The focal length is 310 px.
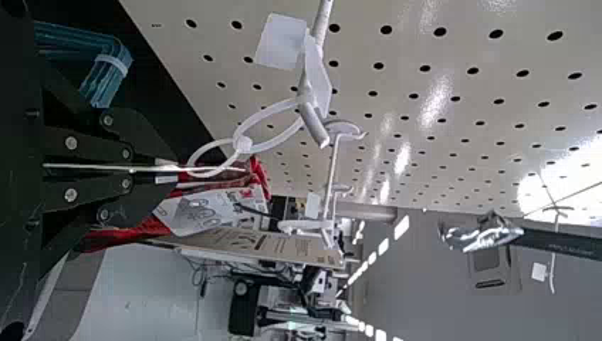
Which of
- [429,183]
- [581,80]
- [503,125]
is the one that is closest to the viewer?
[581,80]

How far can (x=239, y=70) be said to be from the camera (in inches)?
8.48

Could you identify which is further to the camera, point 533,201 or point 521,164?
point 533,201

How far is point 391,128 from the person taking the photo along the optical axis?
0.26 m

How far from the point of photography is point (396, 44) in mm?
180

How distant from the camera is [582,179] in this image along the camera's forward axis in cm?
30.6

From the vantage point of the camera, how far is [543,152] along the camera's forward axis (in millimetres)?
269

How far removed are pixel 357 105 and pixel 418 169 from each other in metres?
0.14

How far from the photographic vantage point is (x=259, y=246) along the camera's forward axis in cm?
35.1

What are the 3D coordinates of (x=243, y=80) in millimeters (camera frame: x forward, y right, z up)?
(225, -42, 65)

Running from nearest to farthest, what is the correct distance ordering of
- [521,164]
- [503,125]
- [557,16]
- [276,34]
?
[276,34] → [557,16] → [503,125] → [521,164]

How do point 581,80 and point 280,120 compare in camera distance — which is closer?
point 581,80

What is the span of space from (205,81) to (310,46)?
0.16 m

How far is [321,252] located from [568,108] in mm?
265

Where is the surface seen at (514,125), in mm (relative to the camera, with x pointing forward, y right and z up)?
(238, 167, 34)

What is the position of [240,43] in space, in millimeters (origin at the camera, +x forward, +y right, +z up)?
(192, -38, 79)

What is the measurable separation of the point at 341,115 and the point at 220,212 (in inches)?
4.99

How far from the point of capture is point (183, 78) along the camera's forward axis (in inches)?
9.08

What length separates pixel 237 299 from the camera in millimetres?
1902

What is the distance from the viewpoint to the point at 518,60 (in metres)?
0.18

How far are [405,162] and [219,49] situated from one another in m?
0.21

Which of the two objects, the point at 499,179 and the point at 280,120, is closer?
the point at 280,120
